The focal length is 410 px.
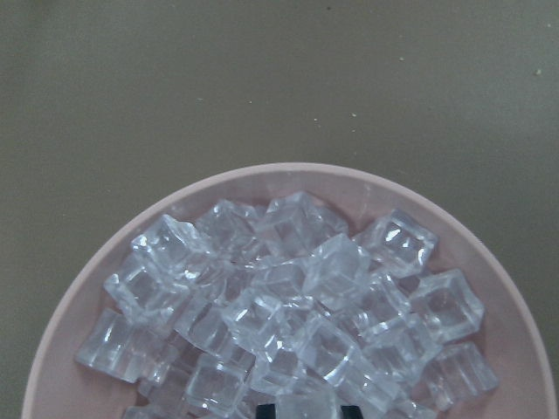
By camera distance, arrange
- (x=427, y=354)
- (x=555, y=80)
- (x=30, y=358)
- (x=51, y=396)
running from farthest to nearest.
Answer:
1. (x=555, y=80)
2. (x=30, y=358)
3. (x=427, y=354)
4. (x=51, y=396)

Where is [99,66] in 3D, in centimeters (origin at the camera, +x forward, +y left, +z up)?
(26.0, 11.6, 9.3)

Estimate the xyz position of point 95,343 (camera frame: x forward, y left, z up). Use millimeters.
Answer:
(170, 77, -55)

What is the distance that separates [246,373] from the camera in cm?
19.4

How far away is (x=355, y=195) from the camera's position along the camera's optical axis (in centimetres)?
17.7

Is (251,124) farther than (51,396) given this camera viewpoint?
Yes

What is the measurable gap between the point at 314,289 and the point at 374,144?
0.407 feet

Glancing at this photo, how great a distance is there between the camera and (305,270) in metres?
0.182

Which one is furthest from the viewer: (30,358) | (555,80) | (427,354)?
(555,80)

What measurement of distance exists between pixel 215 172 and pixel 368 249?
4.65 inches

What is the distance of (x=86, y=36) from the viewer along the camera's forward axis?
0.858ft

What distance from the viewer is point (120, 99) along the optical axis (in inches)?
10.18

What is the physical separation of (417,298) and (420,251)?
21 millimetres

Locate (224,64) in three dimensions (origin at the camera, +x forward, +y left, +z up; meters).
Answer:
(0.263, 0.036, 0.096)

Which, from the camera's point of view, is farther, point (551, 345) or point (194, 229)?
point (551, 345)

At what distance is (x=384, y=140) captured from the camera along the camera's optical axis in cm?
26.3

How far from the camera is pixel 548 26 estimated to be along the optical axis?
10.79 inches

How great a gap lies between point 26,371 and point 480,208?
0.298 metres

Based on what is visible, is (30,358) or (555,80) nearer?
(30,358)

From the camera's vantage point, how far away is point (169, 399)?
198 millimetres

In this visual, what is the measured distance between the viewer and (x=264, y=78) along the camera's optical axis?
0.263 m

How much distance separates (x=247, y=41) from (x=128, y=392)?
217mm

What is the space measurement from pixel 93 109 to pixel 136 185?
0.057 meters
